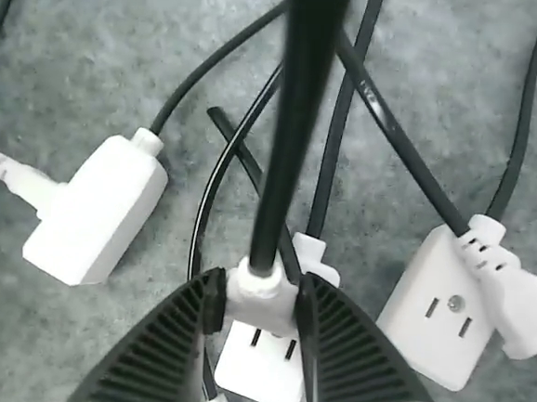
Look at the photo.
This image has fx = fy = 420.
[request] the white plug block near (95, 222) how wide
Answer in a sentence.
[reply] My estimate is 2.9 cm.
[request] What's the span of the white plug block near (95, 222) along its longest direction? Tell me briefly.
[reply] Maybe 5.8 cm.
[request] Please compute the straight-line distance between the white plug block near (95, 222) and the white outlet socket near (257, 375). Answer in a sentence.
[reply] I'd say 7.2 cm.
